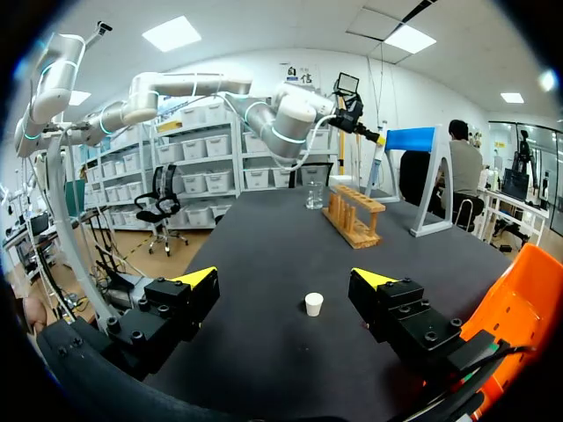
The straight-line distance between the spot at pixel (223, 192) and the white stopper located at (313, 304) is 7 feet.
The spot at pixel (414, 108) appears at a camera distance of 8 feet.
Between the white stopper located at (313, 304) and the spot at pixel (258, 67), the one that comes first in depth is the white stopper located at (313, 304).
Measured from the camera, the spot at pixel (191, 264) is 1 foot away.
